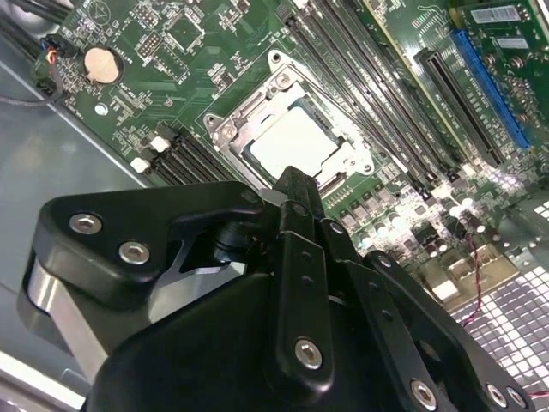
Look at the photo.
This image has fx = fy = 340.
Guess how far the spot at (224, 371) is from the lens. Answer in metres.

0.06 metres.

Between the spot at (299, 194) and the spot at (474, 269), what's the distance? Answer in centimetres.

19 centimetres.

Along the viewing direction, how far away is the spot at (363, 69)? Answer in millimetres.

205 millimetres.

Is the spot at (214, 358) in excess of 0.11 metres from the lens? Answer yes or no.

No.

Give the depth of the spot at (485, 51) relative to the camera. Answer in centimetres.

18 centimetres.

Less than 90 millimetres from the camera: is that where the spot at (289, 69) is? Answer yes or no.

No.

